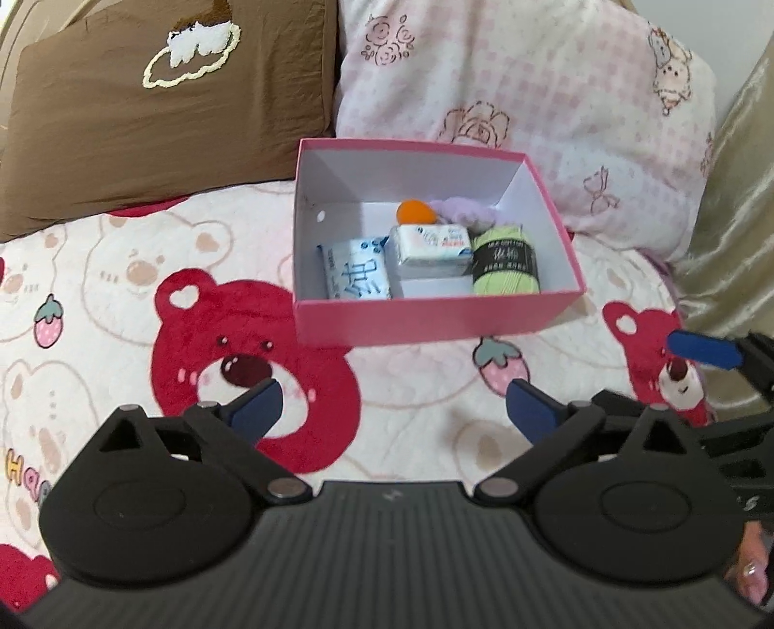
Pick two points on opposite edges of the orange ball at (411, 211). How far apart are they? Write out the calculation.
Physical size: about 4.7 cm
Edge pixels: (396, 212), (434, 211)
Size in pixels = sqrt((434 - 396)^2 + (212 - 211)^2) = 38 px
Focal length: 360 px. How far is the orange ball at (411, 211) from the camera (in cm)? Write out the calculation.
Distance from the camera = focal length * physical size / size in pixels = 360 * 4.7 / 38 = 44.5 cm
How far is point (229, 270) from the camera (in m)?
0.40
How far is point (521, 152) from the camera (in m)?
0.42
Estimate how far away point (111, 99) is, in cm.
33.2
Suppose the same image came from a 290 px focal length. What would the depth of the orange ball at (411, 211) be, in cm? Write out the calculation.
Distance from the camera = focal length * physical size / size in pixels = 290 * 4.7 / 38 = 35.9 cm
